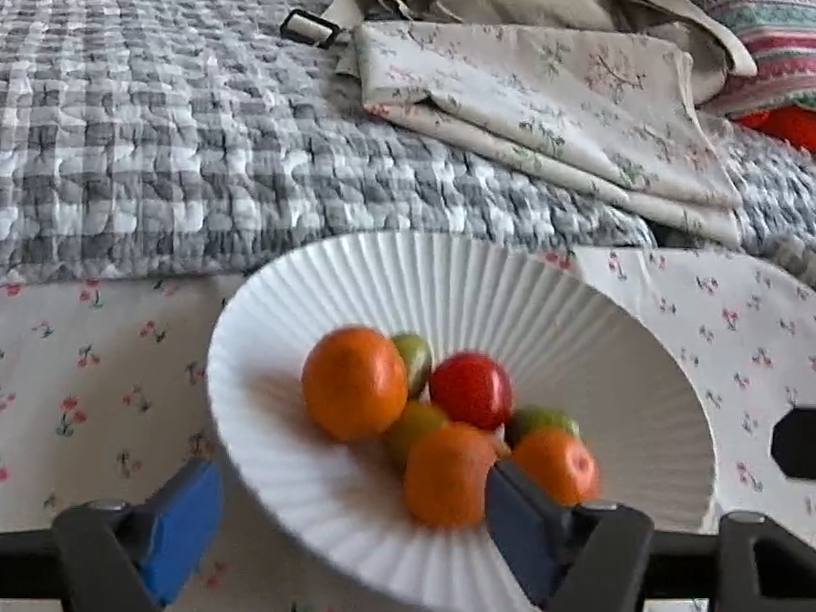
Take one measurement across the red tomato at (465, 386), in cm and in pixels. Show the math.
Real size: about 3.6 cm
Endpoints: (431, 375), (512, 401)
Apparent size = sqrt((512 - 431)^2 + (401 - 375)^2) = 85 px
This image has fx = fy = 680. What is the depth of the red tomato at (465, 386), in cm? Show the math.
Distance = focal length * real size / apparent size = 680 * 3.6 / 85 = 28.8 cm
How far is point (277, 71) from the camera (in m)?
0.45
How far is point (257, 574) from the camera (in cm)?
22.6
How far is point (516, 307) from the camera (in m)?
0.34
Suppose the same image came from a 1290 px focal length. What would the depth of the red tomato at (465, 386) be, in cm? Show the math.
Distance = focal length * real size / apparent size = 1290 * 3.6 / 85 = 54.6 cm
